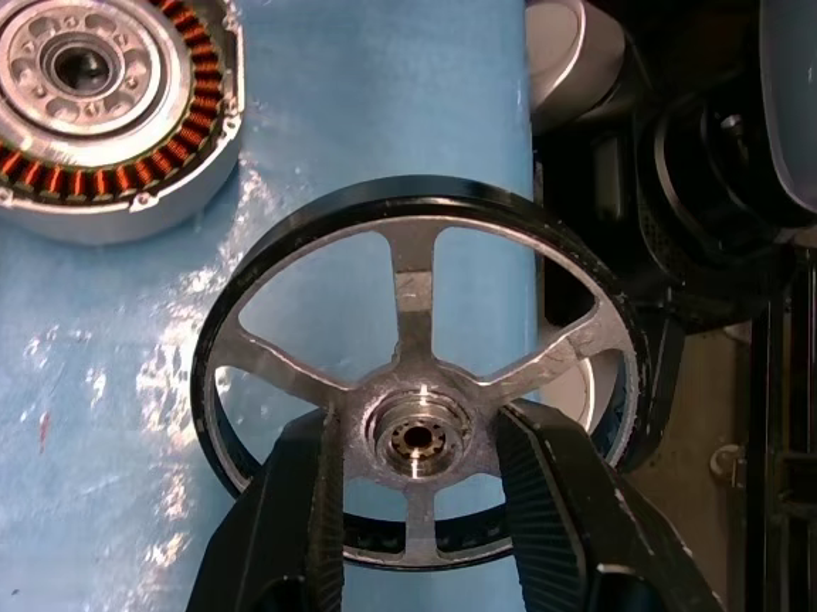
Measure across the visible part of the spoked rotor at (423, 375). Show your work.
Real size: about 5.5 cm
Edges: (365, 478), (524, 200)
Apparent size = sqrt((524 - 365)^2 + (478 - 200)^2) = 320 px
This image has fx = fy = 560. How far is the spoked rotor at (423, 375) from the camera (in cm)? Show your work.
Distance = focal length * real size / apparent size = 560 * 5.5 / 320 = 9.6 cm
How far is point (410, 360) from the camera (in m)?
0.094
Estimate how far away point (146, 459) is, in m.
0.165
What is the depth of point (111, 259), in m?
0.168
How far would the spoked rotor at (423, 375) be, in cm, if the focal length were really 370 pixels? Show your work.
Distance = focal length * real size / apparent size = 370 * 5.5 / 320 = 6.4 cm
